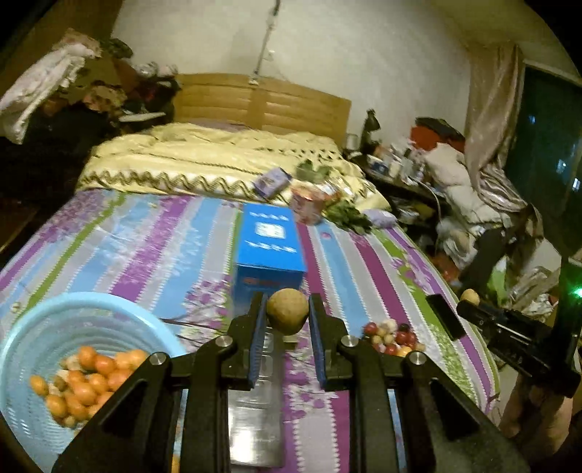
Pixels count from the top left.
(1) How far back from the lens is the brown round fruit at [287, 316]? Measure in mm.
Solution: Its depth is about 106 millimeters.
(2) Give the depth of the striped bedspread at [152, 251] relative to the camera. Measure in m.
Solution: Roughly 0.480 meters.
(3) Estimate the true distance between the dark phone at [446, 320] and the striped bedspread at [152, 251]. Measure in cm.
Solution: My estimate is 77.9 centimeters.
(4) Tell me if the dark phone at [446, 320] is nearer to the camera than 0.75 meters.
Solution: yes
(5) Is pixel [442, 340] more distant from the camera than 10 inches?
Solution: yes
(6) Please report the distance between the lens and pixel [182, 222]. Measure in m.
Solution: Maybe 0.605 meters.
